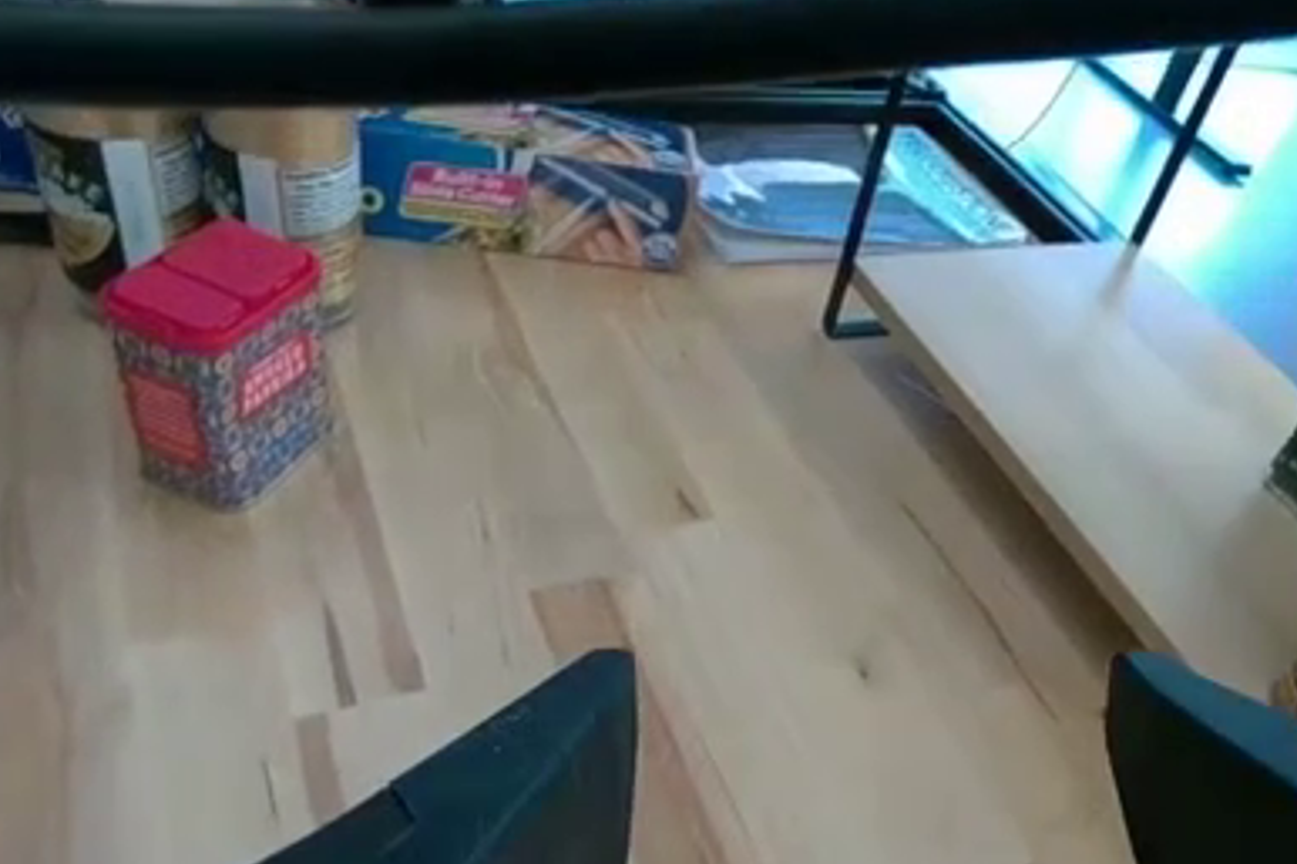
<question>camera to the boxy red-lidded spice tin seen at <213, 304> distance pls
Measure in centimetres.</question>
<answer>36.1 centimetres</answer>
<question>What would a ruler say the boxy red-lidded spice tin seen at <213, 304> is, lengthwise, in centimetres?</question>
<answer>9.5 centimetres</answer>
